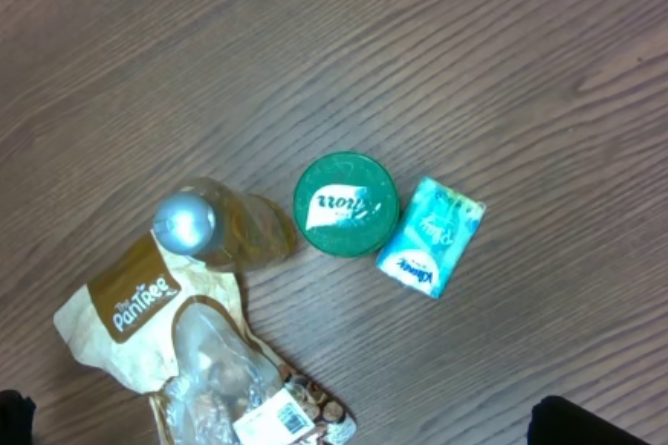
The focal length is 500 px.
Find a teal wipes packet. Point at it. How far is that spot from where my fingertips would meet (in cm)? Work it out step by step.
Where the fingertips would meet: at (292, 420), depth ≈ 9.5 cm
Teal wipes packet: at (439, 225), depth ≈ 34.9 cm
Forward = object depth − fingertip depth = 34.9 − 9.5 = 25.4 cm
Right of the fingertips ≈ 10.3 cm
Down from the fingertips ≈ -4.4 cm
Distance = √(forward² + right² + down²) = √(25.4² + 10.3² + (-4.4)²) = 27.8 cm
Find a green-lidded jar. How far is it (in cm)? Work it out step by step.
Position in the image: (347, 202)
Opposite edges: (294, 204), (398, 204)
Span in the image = 398 − 294 = 104 px
True span ≈ 6.3 cm
Distance = focal length × true span / span in the image = 500 × 6.3 / 104 = 30.3 cm
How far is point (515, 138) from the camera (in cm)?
36.6
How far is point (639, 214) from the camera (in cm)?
35.0
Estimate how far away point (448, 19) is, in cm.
37.5
